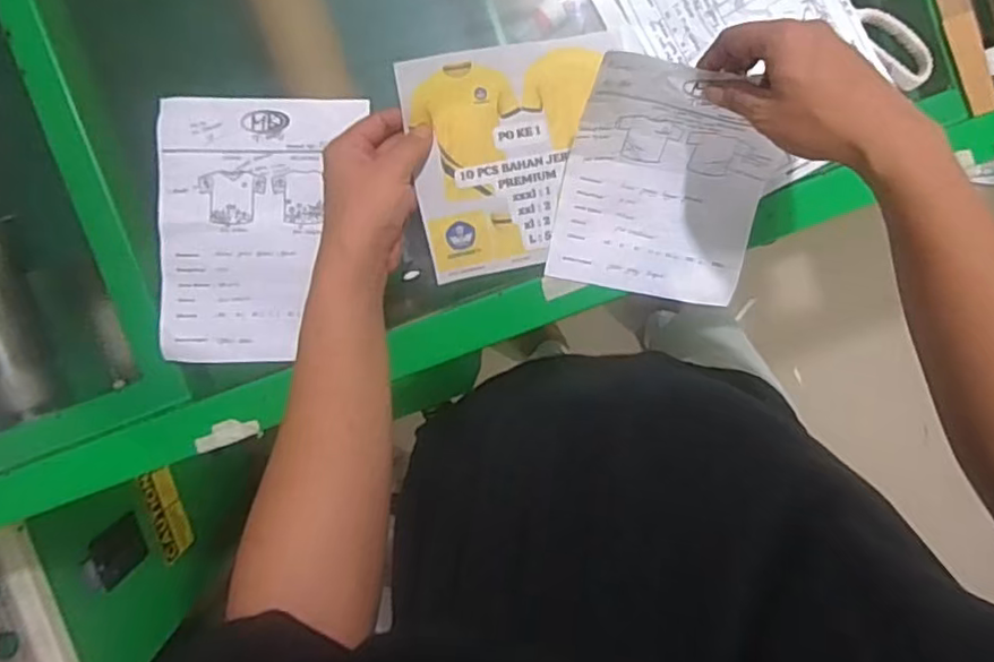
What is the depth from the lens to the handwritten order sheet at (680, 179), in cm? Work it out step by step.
Edges: (638, 54), (552, 298)
Physical size across the line of sight ≈ 20.4 cm
Size in the image = √((638 - 552)² + (298 - 54)²) = 259 px
Focal length ≈ 700 px
Depth = focal length · physical size / size in the image = 700 · 20.4 / 259 = 55.1 cm
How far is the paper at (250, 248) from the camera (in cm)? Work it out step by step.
Edges: (261, 98), (261, 364)
Physical size across the line of sight ≈ 21.1 cm
Size in the image = 364 - 98 = 266 px
Depth = focal length · physical size / size in the image = 700 · 21.1 / 266 = 55.5 cm
